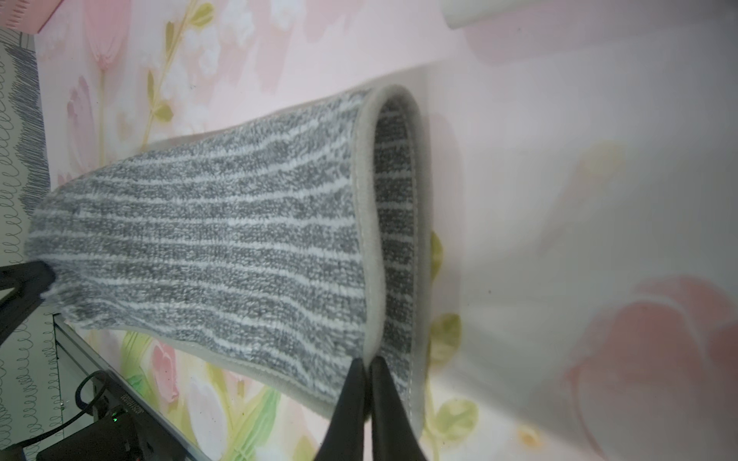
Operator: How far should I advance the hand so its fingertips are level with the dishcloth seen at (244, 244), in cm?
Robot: 5.5
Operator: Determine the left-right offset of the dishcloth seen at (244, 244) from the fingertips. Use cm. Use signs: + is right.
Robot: -6.5
